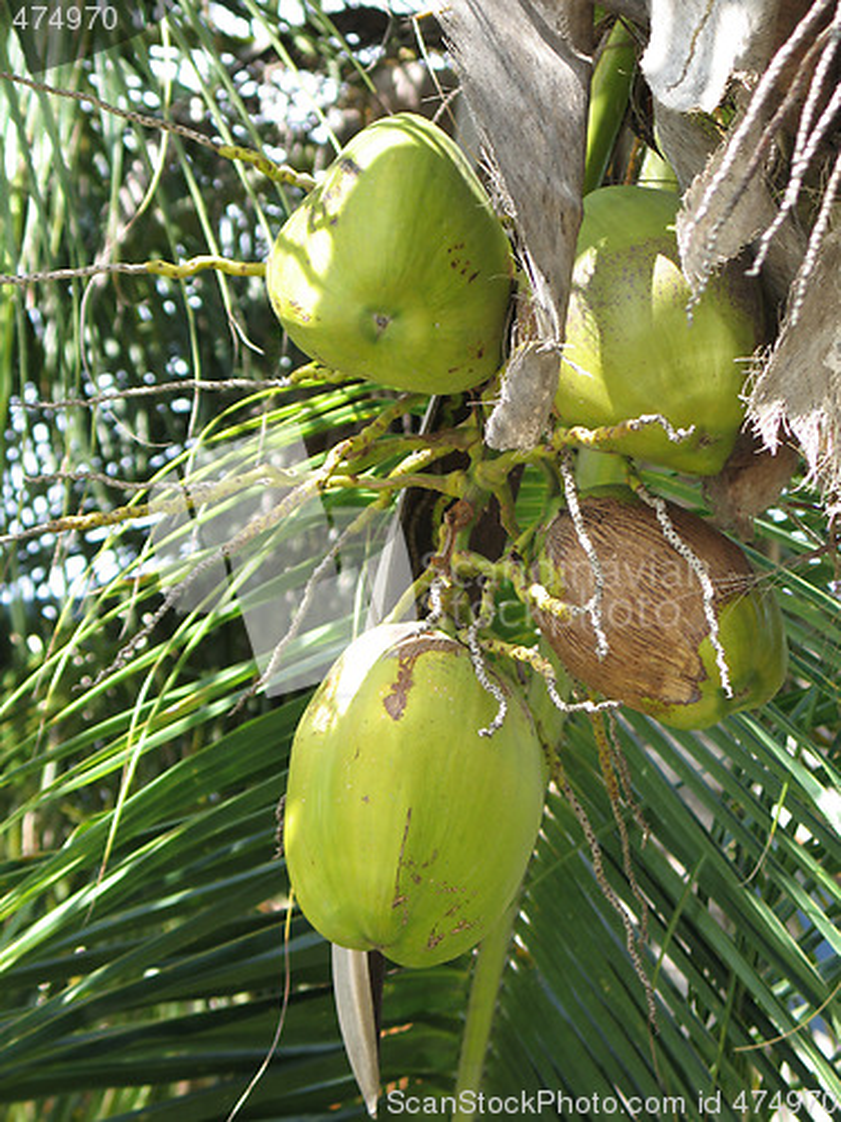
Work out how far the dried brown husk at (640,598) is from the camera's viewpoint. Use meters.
1.39 m
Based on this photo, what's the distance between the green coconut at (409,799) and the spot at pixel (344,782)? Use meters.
0.05 m
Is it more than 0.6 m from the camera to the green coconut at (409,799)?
yes
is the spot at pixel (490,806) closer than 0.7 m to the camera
no
